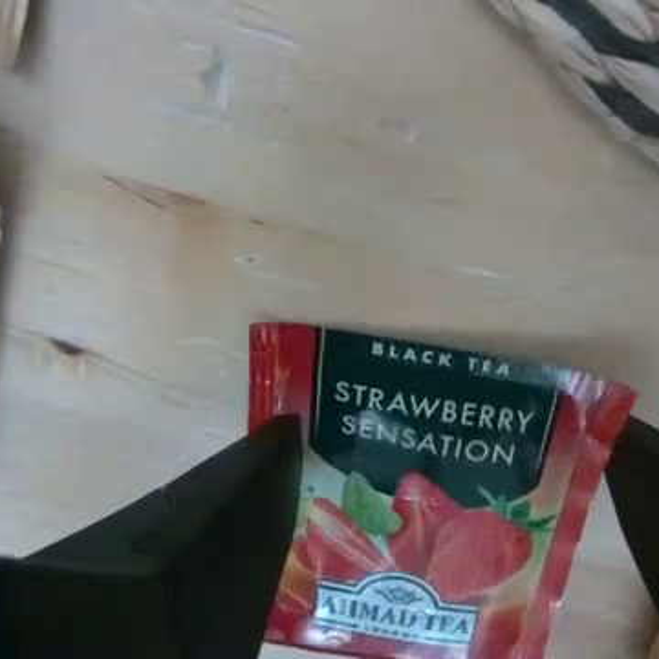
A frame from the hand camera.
<question>How far am I from the red strawberry tea sachet near (458,438), measured at the fingertips? Use centimeters. Round it. Leave out the unit.</question>
<answer>2</answer>
